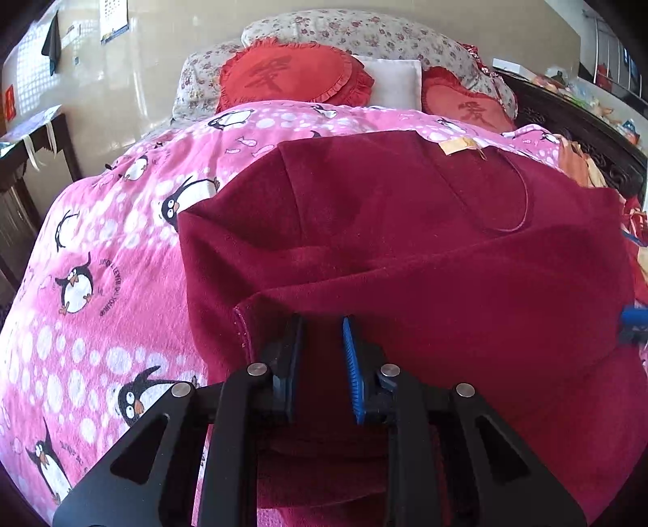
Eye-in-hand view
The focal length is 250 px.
How far back from the lens is the cream tag @ x=457, y=145?
7 in, roughly.
Find the depth of the surface at x=341, y=355.
I'd say 4 in.
Let me check the distance from the cream tag @ x=457, y=145 to the surface at x=258, y=69.
~23 in
I'd like to know the distance between the surface at x=174, y=352 and the dark red knit garment @ x=405, y=251.
Approximately 6 in.
More than 4 in between the camera and the dark red knit garment @ x=405, y=251? True or false?
true
